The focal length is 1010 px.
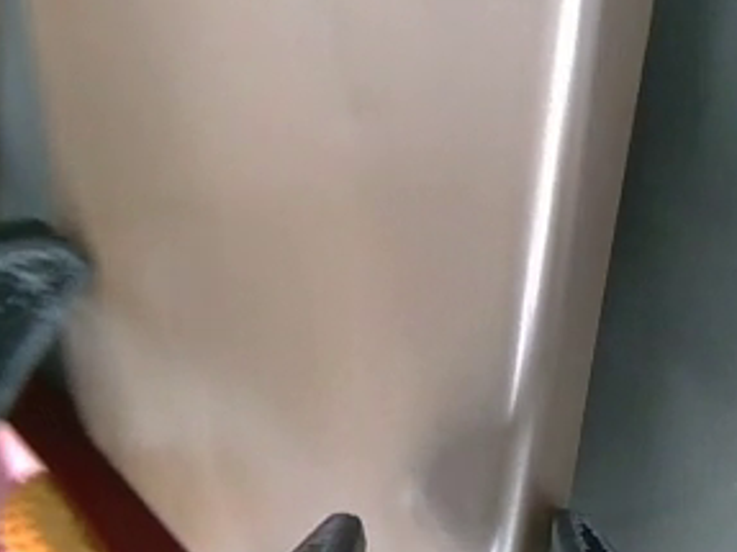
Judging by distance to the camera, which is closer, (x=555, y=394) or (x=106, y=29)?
(x=555, y=394)

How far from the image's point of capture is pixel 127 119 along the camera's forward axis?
24.8 centimetres

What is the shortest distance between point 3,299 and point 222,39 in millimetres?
88

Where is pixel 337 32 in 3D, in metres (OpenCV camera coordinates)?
(-0.005, -0.041, 0.177)

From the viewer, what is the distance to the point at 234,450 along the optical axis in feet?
0.763

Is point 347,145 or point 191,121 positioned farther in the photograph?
point 191,121

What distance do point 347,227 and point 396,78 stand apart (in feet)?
0.100

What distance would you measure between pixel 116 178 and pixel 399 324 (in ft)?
0.362

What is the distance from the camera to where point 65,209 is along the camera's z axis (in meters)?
0.280

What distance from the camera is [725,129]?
150mm

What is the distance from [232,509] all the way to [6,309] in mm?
72

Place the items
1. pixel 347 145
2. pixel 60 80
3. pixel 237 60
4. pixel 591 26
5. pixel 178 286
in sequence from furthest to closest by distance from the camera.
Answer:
pixel 60 80
pixel 178 286
pixel 237 60
pixel 347 145
pixel 591 26

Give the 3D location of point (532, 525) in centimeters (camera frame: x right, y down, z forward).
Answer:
(2.6, 3.9, 15.2)

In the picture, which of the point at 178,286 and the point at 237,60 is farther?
the point at 178,286

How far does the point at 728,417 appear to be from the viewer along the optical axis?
161 millimetres

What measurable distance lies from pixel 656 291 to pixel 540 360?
1.21 inches

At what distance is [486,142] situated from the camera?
0.151 meters

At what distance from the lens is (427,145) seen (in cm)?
16.2

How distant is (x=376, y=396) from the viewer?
0.181 meters

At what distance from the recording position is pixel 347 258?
0.185 meters

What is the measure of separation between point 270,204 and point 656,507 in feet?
0.311

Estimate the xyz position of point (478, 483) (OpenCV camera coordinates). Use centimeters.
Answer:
(1.8, 3.3, 15.6)

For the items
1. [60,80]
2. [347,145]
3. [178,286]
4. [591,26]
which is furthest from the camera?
[60,80]
